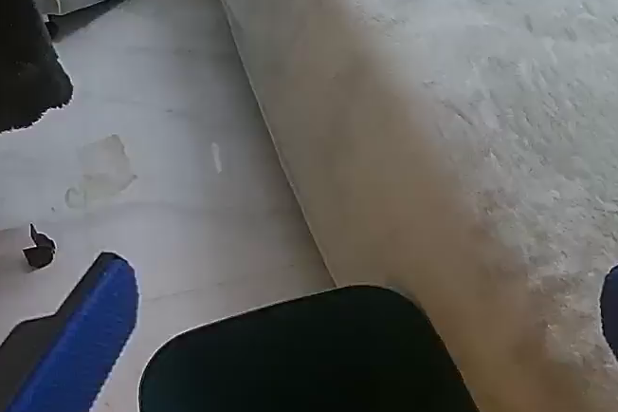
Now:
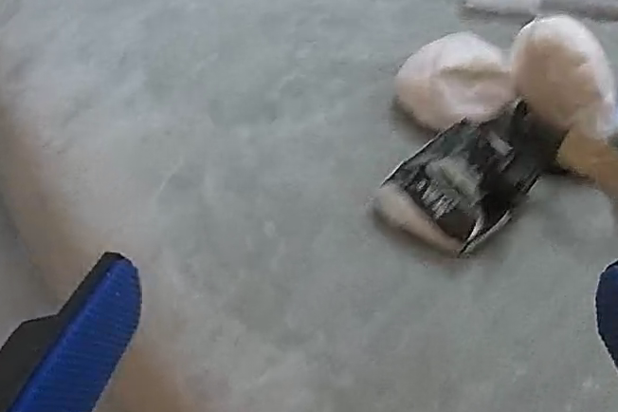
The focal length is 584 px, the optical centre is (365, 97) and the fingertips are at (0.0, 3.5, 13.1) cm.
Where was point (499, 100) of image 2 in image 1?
out of view
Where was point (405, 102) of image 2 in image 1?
out of view
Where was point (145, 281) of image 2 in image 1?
[464, 120]
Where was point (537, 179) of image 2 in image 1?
out of view
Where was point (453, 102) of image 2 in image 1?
out of view
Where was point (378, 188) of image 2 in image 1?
out of view
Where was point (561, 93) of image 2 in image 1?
out of view
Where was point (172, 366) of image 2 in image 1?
[470, 183]
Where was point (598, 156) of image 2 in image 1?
out of view
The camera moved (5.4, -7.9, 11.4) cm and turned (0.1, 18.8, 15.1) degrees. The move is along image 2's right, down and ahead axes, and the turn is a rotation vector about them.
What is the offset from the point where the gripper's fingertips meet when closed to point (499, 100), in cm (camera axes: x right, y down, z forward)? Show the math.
Match in image 1: out of view, so can't triangulate
Depth ~ 33.3 cm
Right of the camera ~ 7.8 cm
Down from the camera ~ 0.2 cm
Offset = (right, down, depth) - fingertips = (7.8, 0.2, 33.3) - (0.0, 3.5, 13.1) = (7.8, -3.3, 20.2) cm
Is that point where the fingertips would close? no
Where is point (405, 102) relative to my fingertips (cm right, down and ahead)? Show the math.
Match in image 1: out of view, so can't triangulate
Depth ~ 34.2 cm
Right of the camera = (x - centre x) * depth / focal length = (405 - 365) * 34.2 / 584 = 2.3 cm
Down from the camera = (y - centre y) * depth / focal length = (102 - 97) * 34.2 / 584 = 0.3 cm
Offset = (right, down, depth) - fingertips = (2.3, 0.3, 34.2) - (0.0, 3.5, 13.1) = (2.3, -3.2, 21.1) cm
Is that point where the fingertips would close? no
